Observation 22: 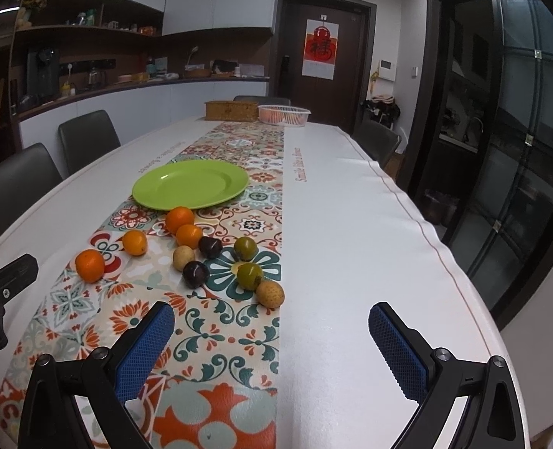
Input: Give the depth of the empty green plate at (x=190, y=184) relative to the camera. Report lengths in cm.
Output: 42.5 centimetres
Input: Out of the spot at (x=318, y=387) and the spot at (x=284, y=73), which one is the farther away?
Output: The spot at (x=284, y=73)
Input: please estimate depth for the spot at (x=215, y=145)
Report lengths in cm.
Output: 67.9 centimetres
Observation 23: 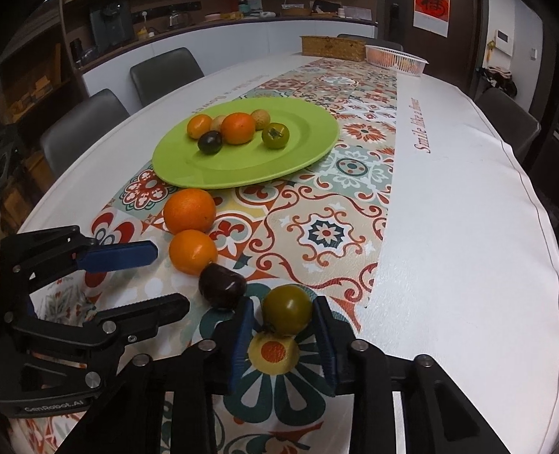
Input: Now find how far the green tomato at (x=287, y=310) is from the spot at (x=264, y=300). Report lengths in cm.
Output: 1.6 centimetres
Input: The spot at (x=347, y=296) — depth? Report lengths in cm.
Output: 13.3 centimetres
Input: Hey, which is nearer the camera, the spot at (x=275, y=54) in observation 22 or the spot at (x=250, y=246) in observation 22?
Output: The spot at (x=250, y=246) in observation 22
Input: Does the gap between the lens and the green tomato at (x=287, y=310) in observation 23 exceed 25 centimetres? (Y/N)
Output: N
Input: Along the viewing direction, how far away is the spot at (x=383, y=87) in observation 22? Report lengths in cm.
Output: 192.7 centimetres
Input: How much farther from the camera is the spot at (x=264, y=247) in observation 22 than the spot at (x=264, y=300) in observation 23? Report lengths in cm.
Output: 18.5 centimetres
